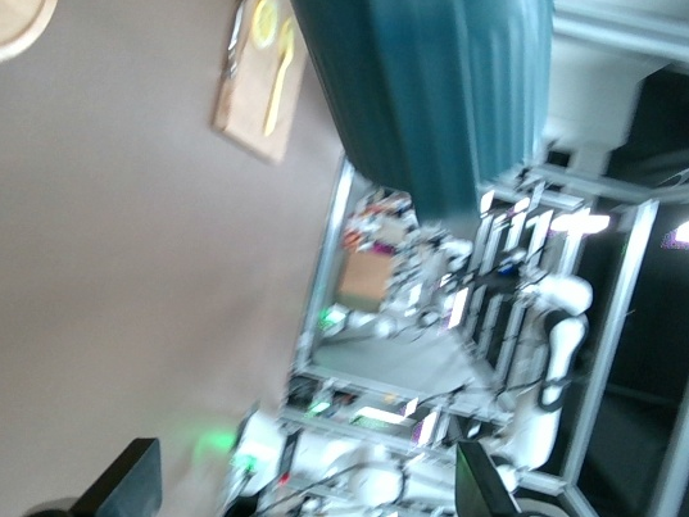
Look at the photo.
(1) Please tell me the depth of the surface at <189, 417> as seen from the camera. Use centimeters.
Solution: 81.4
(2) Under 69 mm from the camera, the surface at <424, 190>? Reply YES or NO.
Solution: NO
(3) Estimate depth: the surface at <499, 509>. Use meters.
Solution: 0.114
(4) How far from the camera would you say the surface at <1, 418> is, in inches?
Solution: 14.1
